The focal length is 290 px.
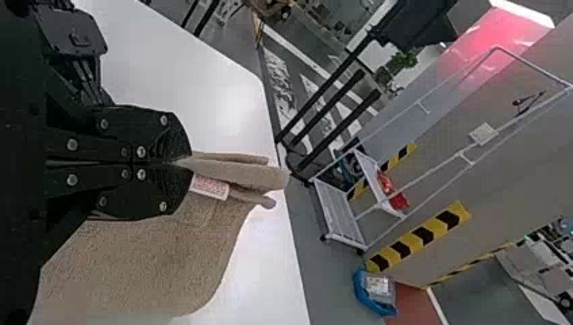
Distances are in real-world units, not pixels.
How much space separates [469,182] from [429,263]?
0.751m

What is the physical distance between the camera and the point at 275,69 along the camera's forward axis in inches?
154.06

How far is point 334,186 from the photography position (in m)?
2.636

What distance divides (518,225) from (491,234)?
18.5 centimetres

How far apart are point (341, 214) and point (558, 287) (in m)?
6.915

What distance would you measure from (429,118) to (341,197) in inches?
36.21

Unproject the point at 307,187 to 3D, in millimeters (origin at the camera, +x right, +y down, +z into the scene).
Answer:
(133, 211, 2360)

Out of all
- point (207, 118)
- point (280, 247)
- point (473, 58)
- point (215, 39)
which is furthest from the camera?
point (215, 39)

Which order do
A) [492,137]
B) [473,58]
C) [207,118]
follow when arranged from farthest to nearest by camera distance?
1. [473,58]
2. [492,137]
3. [207,118]

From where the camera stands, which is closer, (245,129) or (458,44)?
(245,129)

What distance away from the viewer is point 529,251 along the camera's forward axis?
5.484 meters

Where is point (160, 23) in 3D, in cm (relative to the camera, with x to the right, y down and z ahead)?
(-31.1, -32.6, 69.2)

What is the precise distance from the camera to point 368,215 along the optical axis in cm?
229.5

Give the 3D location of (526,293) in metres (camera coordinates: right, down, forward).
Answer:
(4.203, 2.352, 5.194)

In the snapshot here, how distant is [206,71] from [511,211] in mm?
2073

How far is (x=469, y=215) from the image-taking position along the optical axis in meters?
1.795

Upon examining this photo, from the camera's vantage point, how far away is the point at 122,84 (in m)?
0.476

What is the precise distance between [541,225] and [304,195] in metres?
1.676

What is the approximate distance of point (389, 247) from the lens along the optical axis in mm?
2063

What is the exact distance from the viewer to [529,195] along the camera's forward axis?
1.772 metres

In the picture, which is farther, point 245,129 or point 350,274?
point 350,274

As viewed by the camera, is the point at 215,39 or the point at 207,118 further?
the point at 215,39

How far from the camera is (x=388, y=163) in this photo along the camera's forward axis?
238.1cm
